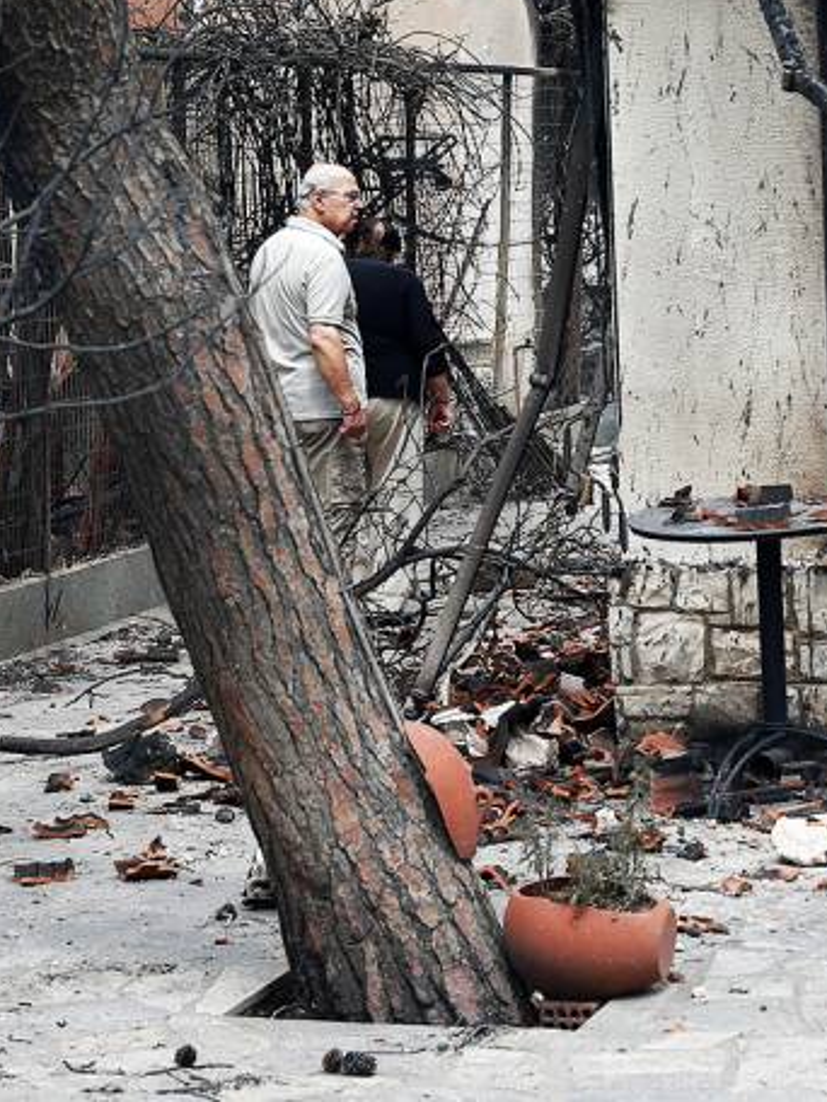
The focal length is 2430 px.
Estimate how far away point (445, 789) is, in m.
6.125
